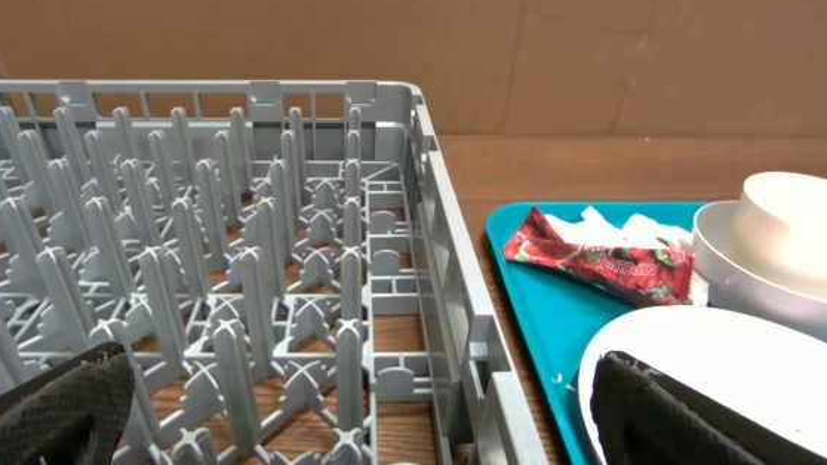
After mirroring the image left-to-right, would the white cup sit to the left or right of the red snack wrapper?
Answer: left
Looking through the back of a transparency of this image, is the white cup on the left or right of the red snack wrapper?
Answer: left
